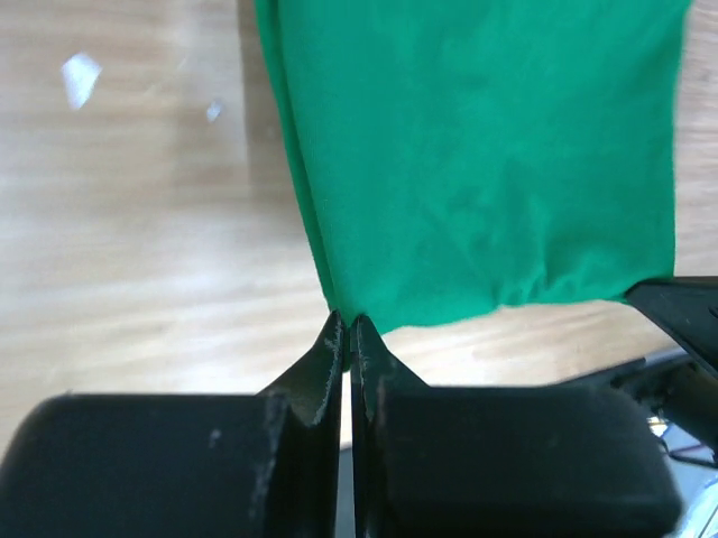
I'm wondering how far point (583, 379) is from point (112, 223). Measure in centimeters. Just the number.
39.0
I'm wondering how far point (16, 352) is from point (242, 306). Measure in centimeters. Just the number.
9.6
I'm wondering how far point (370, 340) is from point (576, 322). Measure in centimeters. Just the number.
29.2
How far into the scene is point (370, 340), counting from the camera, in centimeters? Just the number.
11.7
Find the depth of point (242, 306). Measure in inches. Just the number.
8.7
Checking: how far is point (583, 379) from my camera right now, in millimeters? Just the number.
395
